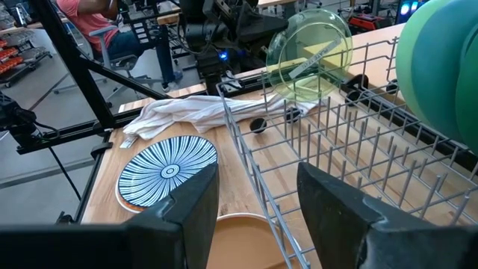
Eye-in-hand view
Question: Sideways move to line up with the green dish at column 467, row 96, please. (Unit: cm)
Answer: right 29.2 centimetres

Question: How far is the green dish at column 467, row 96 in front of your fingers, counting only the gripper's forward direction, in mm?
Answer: 221 millimetres

